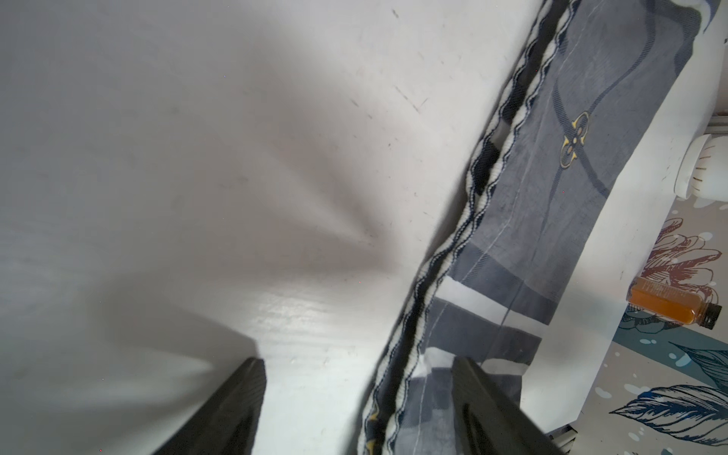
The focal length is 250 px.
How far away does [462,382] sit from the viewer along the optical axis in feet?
0.290

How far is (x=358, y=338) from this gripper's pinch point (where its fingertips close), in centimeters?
2.8

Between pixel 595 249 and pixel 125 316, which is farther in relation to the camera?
pixel 595 249

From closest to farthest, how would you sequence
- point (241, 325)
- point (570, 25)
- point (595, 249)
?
point (241, 325)
point (570, 25)
point (595, 249)

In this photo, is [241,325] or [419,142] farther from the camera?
[419,142]

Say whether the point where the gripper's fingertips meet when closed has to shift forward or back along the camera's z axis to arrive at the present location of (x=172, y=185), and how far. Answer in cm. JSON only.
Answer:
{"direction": "back", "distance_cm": 2.6}

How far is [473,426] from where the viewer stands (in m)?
0.082

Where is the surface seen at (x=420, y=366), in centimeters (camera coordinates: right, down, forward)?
(3.5, 7.8, 14.8)

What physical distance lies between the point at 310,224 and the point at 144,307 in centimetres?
5.3

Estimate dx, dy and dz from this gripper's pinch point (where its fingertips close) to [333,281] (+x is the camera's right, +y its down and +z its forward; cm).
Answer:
(-1.1, -2.8, 1.2)

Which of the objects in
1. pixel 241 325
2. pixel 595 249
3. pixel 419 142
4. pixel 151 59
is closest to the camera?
pixel 151 59

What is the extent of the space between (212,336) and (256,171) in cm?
5.4

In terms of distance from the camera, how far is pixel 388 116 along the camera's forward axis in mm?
100

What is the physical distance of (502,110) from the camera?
0.439ft

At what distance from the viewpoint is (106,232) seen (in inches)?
2.53

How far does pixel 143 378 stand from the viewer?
0.253 feet

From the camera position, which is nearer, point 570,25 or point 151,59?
point 151,59

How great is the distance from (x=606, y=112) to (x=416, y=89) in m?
0.199

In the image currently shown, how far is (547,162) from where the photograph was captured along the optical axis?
0.170 meters

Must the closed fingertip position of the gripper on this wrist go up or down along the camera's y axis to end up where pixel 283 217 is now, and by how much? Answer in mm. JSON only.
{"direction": "up", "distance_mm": 52}

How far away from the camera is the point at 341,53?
8.5 cm

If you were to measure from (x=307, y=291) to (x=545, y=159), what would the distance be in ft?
0.555

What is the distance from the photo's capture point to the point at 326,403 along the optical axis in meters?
0.122

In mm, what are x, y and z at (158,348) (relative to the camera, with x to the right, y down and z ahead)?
(-62, 36, 77)

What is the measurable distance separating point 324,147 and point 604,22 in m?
0.210

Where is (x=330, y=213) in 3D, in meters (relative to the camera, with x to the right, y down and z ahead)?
(-0.011, -0.003, 0.098)

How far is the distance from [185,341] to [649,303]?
736 millimetres
